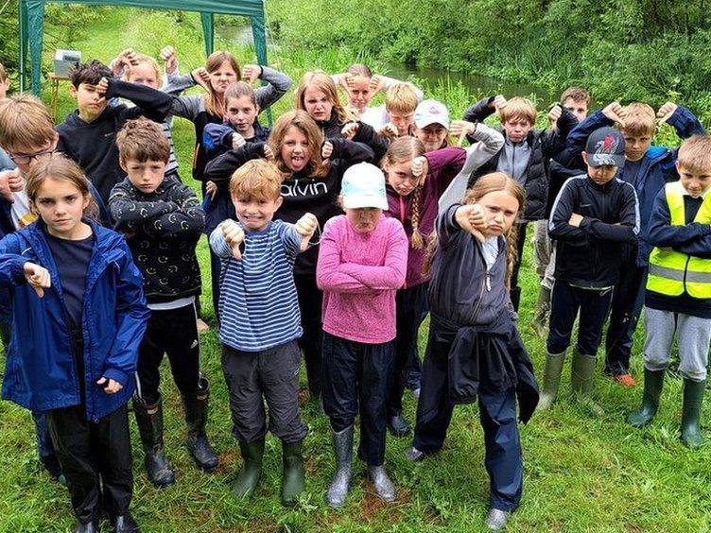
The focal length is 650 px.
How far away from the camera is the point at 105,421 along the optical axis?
247cm

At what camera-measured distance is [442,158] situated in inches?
126

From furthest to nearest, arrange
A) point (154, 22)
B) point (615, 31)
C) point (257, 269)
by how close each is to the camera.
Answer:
point (154, 22), point (615, 31), point (257, 269)

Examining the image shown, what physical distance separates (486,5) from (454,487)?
24.1 meters

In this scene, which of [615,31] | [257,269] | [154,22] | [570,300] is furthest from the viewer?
[154,22]

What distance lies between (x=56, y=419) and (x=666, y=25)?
2073 centimetres

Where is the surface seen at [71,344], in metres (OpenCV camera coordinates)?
(-0.99, 0.27, 2.32)

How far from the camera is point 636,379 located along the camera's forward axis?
12.9ft

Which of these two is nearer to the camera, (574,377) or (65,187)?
(65,187)

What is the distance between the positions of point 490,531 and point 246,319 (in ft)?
4.44

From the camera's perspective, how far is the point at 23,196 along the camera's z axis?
2.77 m

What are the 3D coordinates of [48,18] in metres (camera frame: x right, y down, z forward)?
(-4.68, -3.79, 10.13)

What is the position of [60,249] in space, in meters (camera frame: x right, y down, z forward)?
(-1.03, -0.06, 2.32)

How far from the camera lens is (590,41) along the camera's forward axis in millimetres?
20202

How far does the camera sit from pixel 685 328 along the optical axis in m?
3.21

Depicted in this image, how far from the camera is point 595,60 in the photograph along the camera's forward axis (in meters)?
19.2

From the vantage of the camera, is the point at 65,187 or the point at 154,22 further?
the point at 154,22

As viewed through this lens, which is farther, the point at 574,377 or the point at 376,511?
the point at 574,377

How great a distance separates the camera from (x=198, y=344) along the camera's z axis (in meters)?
2.96

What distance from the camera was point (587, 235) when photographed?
3.23 m

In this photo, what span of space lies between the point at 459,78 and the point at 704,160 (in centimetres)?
2239

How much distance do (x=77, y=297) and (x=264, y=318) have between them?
71 cm

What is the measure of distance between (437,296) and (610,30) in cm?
2007
